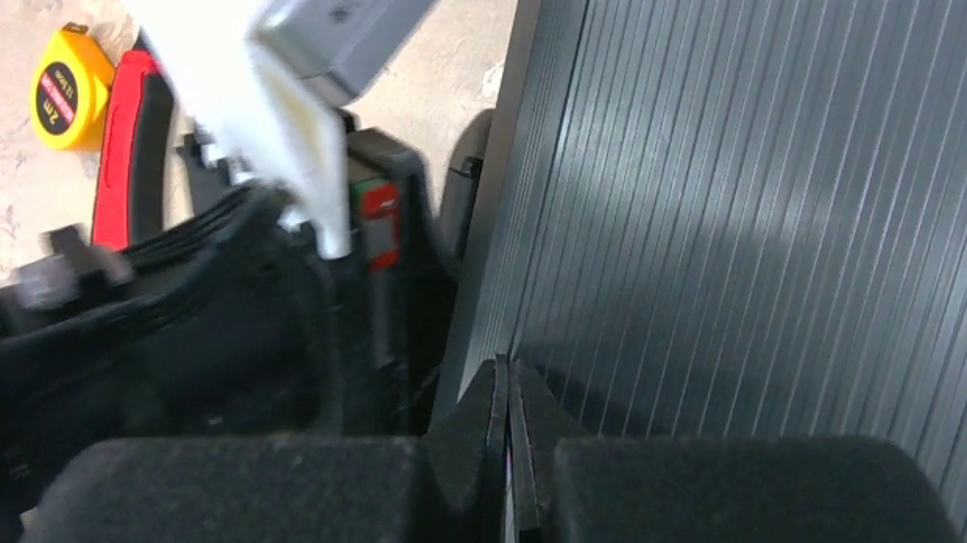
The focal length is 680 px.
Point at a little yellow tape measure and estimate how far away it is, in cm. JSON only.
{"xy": [74, 74], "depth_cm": 35.9}
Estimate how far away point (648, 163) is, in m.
0.139
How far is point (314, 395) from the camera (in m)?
0.157
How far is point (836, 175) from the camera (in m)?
0.124
